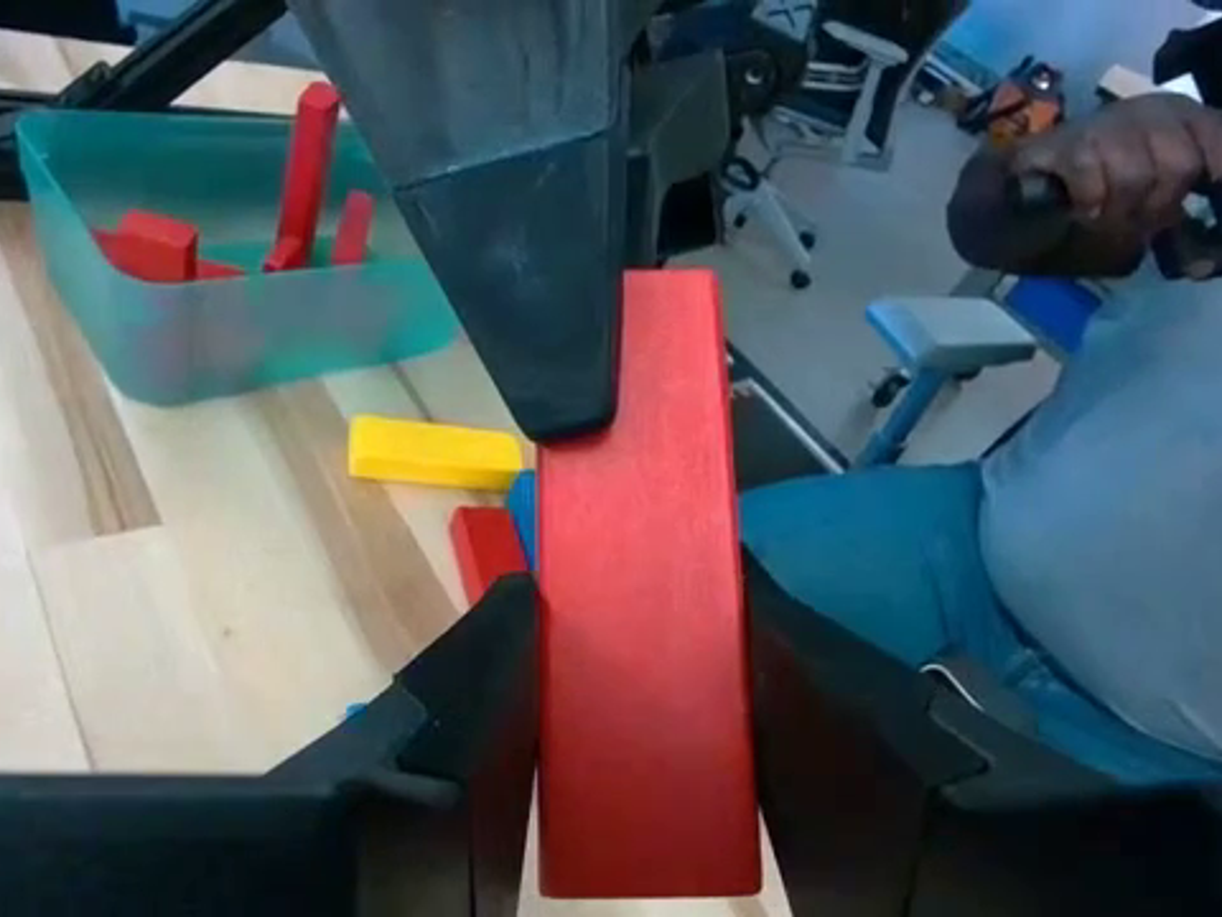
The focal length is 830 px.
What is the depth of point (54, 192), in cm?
31.2
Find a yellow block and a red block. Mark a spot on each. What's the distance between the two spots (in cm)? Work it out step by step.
Yellow block: pixel (406, 449), depth: about 35.6 cm
Red block: pixel (647, 806), depth: about 9.1 cm
Offset in the image plane: about 8.7 cm
Depth offset = 35.6 - 9.1 = 26.5 cm
Total distance = sqrt(offset in the image plane^2 + depth offset^2) = sqrt(8.7^2 + 26.5^2) = 27.9 cm
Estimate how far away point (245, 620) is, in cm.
28.8
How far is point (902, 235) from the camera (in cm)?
309.5
